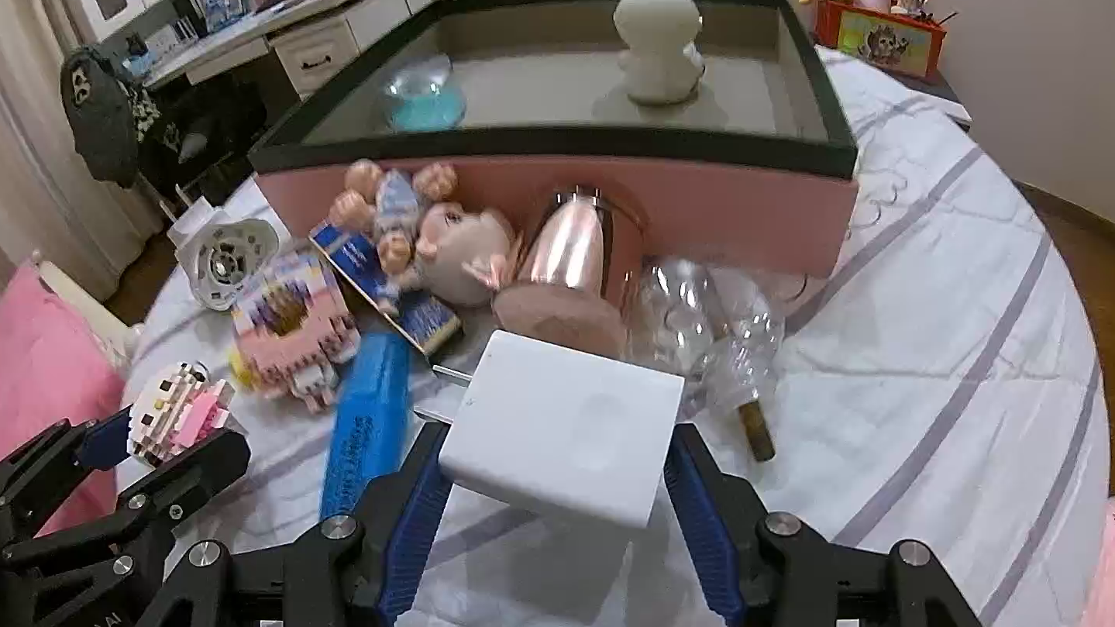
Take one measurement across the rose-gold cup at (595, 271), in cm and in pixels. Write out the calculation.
Real size ~ 3.8 cm
Opposite edges: (524, 253), (636, 282)
Apparent size = sqrt((636 - 524)**2 + (282 - 253)**2) = 116 px
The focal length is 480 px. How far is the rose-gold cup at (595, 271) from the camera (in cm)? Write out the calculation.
Depth = focal length * real size / apparent size = 480 * 3.8 / 116 = 15.7 cm
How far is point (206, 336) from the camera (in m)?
0.208
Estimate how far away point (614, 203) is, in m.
0.165
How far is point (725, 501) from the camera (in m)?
0.083
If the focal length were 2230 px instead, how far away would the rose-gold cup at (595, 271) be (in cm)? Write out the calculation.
Depth = focal length * real size / apparent size = 2230 * 3.8 / 116 = 73.1 cm
